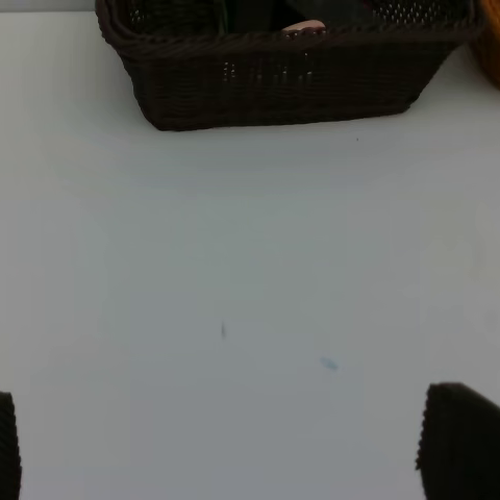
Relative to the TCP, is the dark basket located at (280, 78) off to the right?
Yes

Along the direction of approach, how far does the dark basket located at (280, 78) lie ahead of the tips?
0.402 m from the fingertips.

